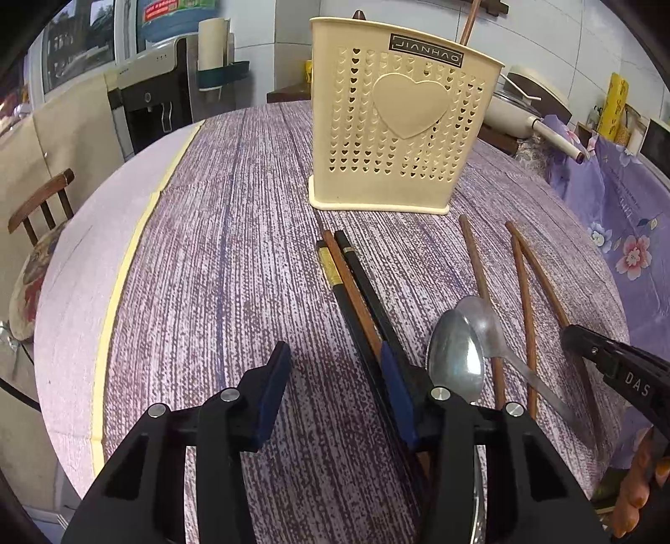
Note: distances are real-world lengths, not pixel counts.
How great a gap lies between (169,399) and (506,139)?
87.2cm

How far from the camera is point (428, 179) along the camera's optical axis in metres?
0.193

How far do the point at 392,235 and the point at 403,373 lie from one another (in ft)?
0.425

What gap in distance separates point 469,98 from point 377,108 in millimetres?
70

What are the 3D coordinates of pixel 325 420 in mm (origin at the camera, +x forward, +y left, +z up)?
(108, 5, -66)

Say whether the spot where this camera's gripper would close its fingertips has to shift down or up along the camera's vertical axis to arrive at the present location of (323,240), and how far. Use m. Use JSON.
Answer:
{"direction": "up", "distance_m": 0.063}

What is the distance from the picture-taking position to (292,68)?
69.1 cm

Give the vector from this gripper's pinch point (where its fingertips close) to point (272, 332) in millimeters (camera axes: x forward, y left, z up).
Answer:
(5, 34, 6)

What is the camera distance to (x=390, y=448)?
0.100m

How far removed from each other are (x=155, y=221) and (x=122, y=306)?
9.4 centimetres

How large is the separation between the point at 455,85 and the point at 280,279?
0.182 metres

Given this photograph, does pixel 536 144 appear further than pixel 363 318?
Yes

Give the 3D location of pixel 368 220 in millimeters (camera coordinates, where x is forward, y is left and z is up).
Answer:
(204, -26, 49)

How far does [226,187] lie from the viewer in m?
0.226

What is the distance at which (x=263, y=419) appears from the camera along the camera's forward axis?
0.069 meters

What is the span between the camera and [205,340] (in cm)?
12.9

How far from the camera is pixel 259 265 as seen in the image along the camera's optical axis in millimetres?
167

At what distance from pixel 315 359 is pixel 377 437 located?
0.167ft

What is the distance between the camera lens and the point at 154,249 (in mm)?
170

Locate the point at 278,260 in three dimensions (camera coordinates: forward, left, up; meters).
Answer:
(0.169, 0.038, 0.014)

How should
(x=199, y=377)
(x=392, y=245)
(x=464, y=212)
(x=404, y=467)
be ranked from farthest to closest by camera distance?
1. (x=464, y=212)
2. (x=392, y=245)
3. (x=199, y=377)
4. (x=404, y=467)

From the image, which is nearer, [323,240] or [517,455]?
[517,455]

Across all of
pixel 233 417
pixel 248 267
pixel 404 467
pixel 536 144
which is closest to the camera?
pixel 233 417

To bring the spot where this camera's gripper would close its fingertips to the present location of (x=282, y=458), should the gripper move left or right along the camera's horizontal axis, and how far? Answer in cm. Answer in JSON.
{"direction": "left", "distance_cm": 2.4}

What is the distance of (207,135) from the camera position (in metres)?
0.333

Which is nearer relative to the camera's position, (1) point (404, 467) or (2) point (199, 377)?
(1) point (404, 467)

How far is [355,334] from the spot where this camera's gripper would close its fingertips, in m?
0.013
